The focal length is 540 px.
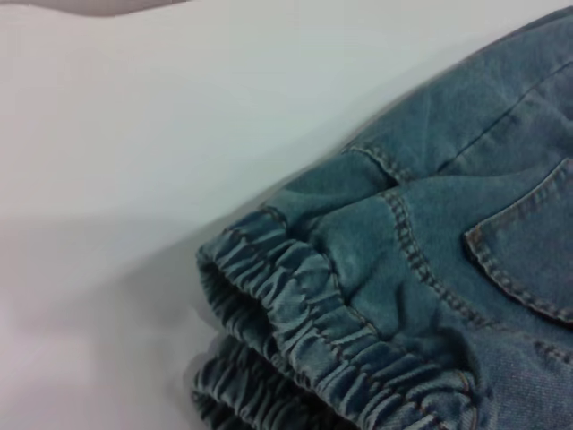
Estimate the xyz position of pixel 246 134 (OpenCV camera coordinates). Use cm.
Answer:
(-1.9, -4.6, 30.2)

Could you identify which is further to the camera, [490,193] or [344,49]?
[344,49]

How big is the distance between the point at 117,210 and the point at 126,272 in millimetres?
32

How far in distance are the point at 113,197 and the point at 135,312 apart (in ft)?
0.193

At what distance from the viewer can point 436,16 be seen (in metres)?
0.381

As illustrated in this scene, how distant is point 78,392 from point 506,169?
25.3cm

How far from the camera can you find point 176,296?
25.4cm

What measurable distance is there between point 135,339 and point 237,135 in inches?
4.78

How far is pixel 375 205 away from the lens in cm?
26.2

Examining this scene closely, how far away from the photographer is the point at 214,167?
0.288 metres

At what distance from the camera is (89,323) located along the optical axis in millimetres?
240

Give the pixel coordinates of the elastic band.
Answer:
(313, 340)

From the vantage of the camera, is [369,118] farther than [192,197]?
Yes

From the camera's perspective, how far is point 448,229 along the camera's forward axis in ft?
0.909

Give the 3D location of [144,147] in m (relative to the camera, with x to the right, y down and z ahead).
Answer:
(-0.070, -0.036, 0.283)

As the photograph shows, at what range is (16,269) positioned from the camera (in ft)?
0.795

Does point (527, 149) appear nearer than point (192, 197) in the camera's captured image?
No

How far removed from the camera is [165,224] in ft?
0.878
